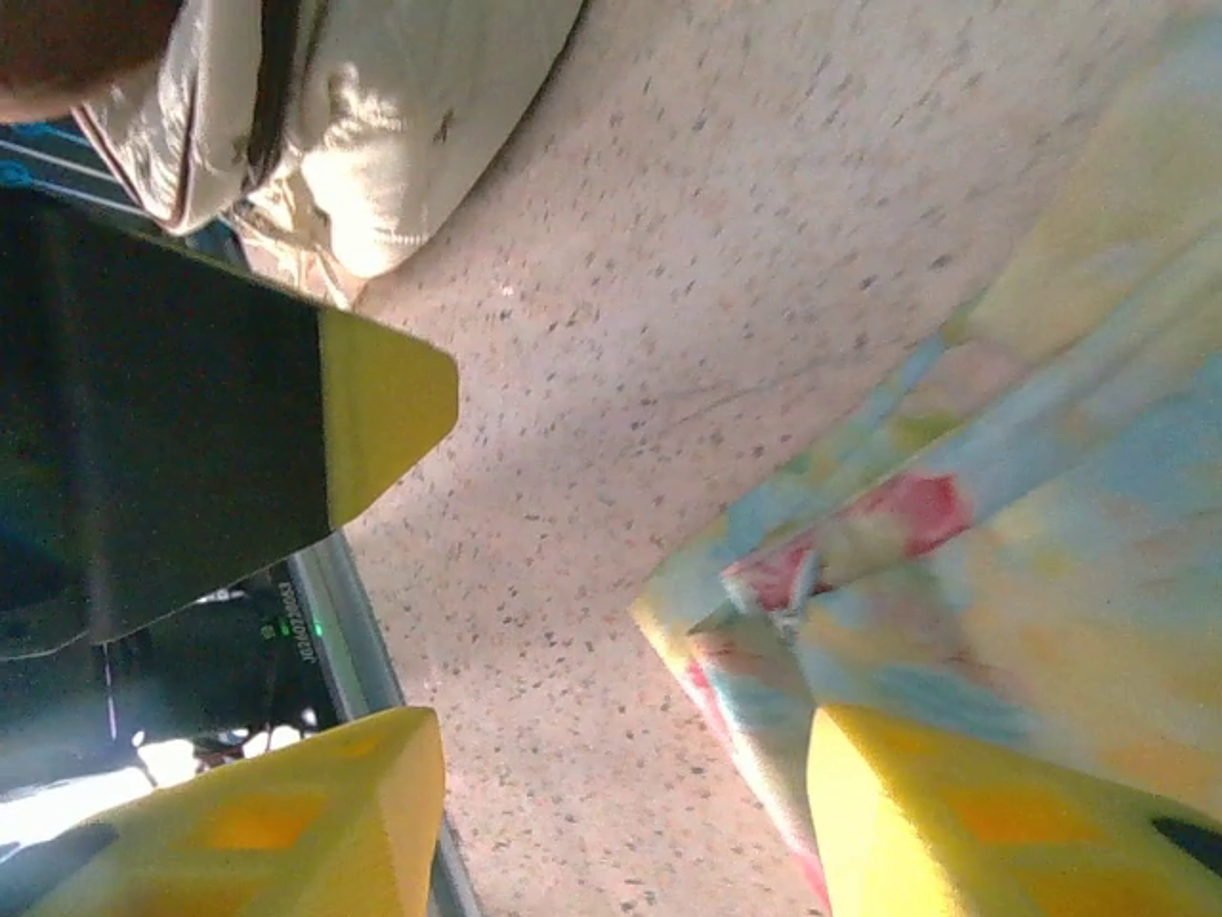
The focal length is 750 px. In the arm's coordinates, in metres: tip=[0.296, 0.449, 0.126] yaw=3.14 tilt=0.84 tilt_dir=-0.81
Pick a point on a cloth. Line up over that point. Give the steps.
Cloth: pixel (986, 562)
Going straight down, the gripper lands at: (860, 663)
Error right in the image ≈ 0.023 m
Error up in the image ≈ 0.021 m
Image right, in the arm's axes = (cos(yaw), sin(yaw)) = (cos(3.14), sin(3.14)) = (-1.000, 0.002)
Image up, in the arm's axes = (-sin(yaw), cos(yaw)) = (-0.002, -1.000)
Move = error right × image right + error up × image up = 0.023 × (-1.000, 0.002) + 0.021 × (-0.002, -1.000) = (-0.023, -0.021) m
New position = tip + move = (0.296, 0.449) + (-0.023, -0.021) = (0.273, 0.428) m
Length of the move = √((-0.023)² + (-0.021)²) = 0.031 m
Already lined up (within 0.02 m)? 0.031 ≥ 0.02, so no
